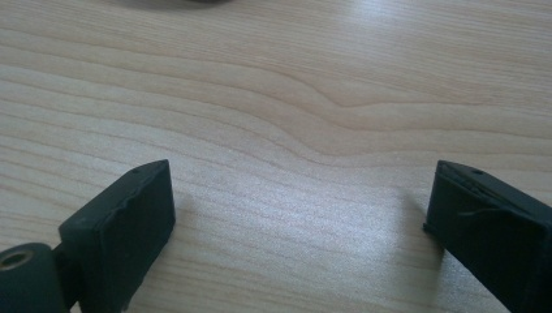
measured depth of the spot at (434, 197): 0.083 m
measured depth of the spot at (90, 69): 0.132 m
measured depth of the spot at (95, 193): 0.104 m
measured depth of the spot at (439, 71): 0.131 m
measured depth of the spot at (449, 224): 0.077 m
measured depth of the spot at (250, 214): 0.101 m
